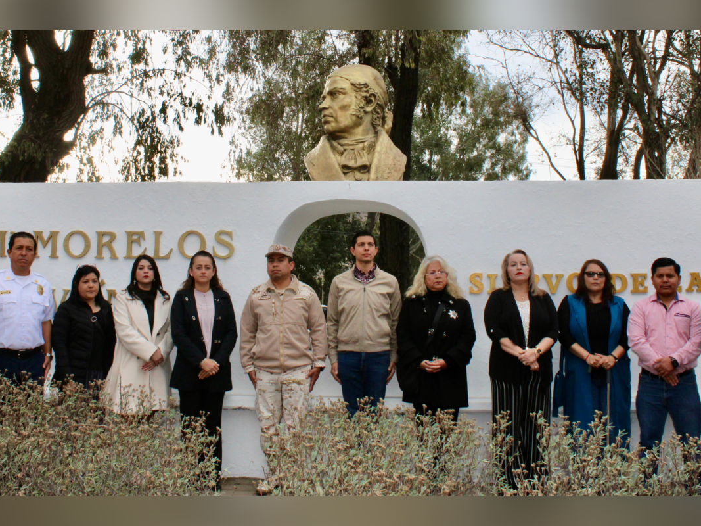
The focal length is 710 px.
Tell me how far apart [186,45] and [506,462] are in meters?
8.06

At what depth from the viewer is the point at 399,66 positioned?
369 inches

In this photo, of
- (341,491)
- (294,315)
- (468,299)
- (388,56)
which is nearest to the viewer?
(341,491)

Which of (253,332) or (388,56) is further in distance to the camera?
(388,56)

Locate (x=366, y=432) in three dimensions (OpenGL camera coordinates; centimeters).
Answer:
(7, -77, -321)

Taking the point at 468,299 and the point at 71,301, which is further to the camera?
the point at 468,299

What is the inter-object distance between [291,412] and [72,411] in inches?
50.0

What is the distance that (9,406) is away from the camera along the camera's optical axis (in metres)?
3.75

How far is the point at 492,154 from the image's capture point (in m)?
20.1

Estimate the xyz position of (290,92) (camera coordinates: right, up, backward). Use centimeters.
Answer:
(-97, 273, -1129)

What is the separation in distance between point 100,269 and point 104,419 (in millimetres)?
2000

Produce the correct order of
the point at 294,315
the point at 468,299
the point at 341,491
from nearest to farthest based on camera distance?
the point at 341,491
the point at 294,315
the point at 468,299

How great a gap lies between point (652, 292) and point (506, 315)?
5.25ft

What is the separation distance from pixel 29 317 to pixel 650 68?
1176 cm

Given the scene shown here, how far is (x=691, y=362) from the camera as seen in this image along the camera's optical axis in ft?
14.1

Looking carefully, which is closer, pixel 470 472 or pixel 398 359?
pixel 470 472

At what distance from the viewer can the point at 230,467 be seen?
522 cm

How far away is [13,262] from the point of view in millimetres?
4716

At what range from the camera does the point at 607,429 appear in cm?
382

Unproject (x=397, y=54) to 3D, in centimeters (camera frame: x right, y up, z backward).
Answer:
(60, 270, -916)

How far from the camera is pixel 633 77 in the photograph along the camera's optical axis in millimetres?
13128

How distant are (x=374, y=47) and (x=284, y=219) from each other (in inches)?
173

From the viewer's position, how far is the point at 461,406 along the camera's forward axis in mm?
4334
